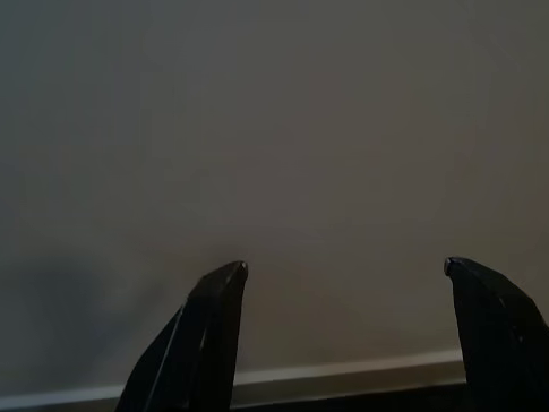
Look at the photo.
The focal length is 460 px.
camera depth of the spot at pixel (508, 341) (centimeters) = 8
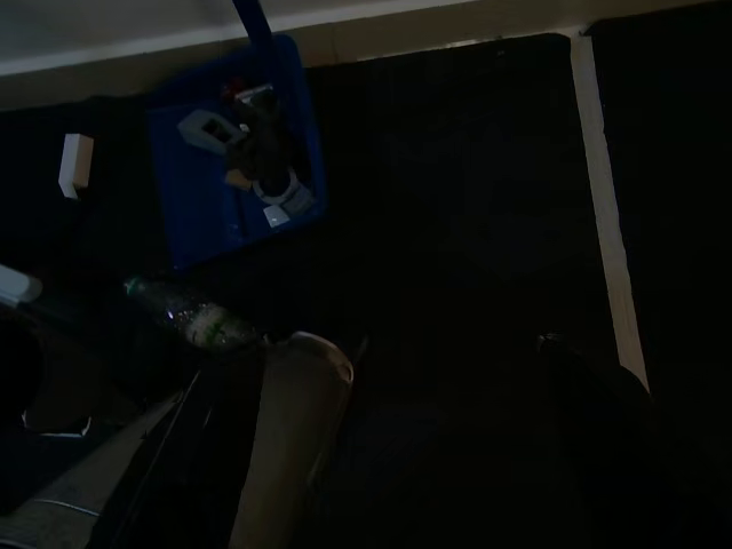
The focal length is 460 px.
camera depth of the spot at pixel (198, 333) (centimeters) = 60
